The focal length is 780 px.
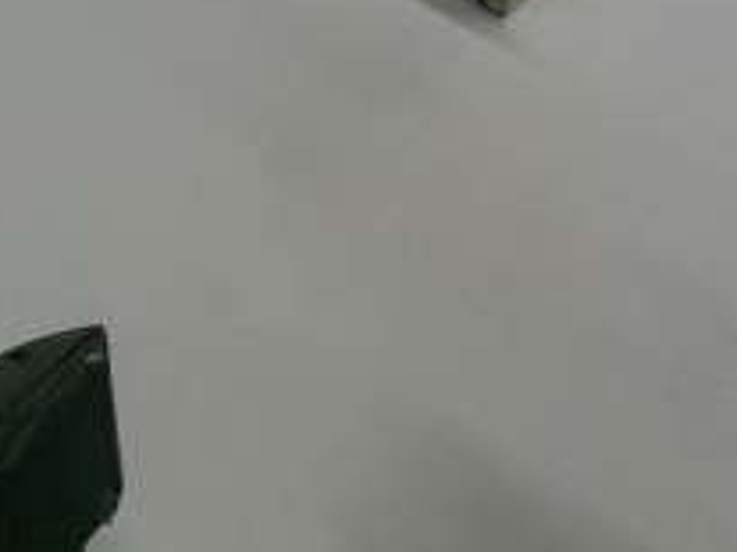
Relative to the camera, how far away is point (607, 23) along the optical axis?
0.647 feet

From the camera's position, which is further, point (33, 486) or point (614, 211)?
point (614, 211)

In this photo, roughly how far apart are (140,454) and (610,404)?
0.090 meters

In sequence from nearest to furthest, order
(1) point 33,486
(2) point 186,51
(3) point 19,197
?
(1) point 33,486 → (3) point 19,197 → (2) point 186,51

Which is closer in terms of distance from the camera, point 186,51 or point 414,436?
point 414,436

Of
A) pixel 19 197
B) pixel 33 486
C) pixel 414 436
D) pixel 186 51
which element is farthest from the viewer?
pixel 186 51

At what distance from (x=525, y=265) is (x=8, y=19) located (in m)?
0.137

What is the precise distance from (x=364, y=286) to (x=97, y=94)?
0.259 feet

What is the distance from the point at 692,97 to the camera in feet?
0.611

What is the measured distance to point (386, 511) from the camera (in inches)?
5.48

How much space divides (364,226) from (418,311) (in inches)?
0.90

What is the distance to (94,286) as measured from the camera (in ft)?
0.521

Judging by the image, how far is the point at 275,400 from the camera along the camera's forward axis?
14.8 cm

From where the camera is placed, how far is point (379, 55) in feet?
0.622

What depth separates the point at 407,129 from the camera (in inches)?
7.05

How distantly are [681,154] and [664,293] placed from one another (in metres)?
0.037

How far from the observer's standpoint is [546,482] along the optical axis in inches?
5.60

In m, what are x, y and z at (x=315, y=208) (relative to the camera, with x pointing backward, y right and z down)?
(-0.168, -0.011, -0.014)

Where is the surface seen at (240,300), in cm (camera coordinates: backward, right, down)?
(-15.8, -2.6, 0.5)

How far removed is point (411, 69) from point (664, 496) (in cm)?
11.1

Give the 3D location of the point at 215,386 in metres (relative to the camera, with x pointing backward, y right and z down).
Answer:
(-0.149, -0.029, 0.021)

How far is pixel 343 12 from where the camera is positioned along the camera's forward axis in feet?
0.643
